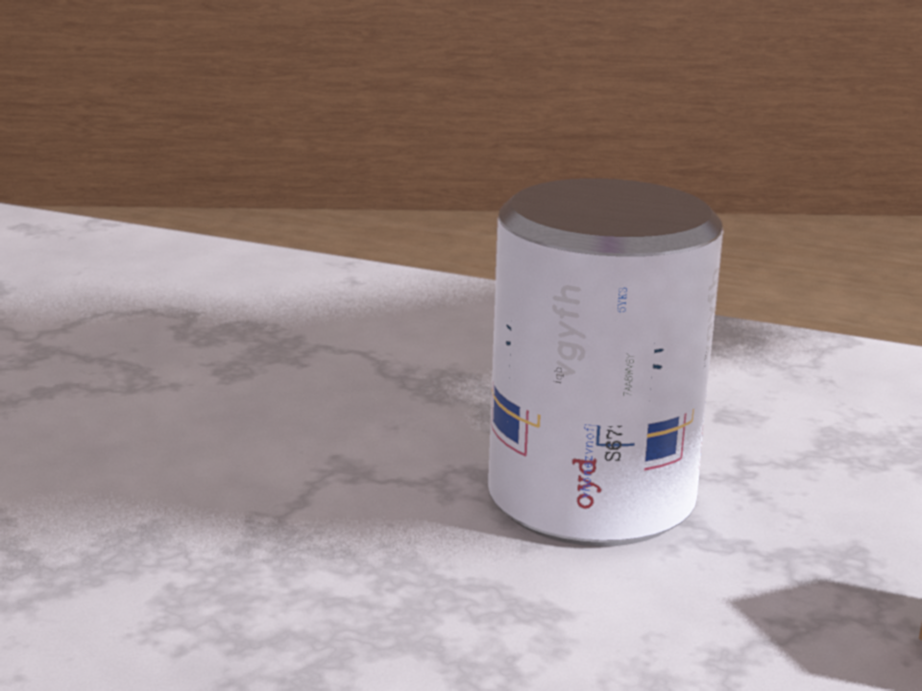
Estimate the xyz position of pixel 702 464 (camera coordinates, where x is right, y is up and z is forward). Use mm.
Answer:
(92, -45, 550)

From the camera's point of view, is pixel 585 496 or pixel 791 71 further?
pixel 791 71

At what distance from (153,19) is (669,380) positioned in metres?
3.405

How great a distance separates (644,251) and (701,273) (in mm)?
25

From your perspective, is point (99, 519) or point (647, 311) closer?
point (647, 311)

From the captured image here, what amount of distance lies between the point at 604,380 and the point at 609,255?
1.65 inches

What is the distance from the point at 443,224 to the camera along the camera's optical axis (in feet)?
12.400

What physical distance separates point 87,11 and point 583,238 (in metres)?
3.437

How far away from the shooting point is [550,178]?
152.26 inches

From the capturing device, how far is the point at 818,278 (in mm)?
3460

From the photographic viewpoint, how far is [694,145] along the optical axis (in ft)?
12.635

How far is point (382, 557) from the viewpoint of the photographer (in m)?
0.481

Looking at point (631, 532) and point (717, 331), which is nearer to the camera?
point (631, 532)

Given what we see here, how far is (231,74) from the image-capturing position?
3.723 m

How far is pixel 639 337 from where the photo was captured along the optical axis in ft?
1.504

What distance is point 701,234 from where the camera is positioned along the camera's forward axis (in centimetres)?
46.0

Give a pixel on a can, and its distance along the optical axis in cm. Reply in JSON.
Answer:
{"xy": [601, 358], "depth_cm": 46.0}

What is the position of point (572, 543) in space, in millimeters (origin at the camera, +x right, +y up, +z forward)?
(38, -67, 492)
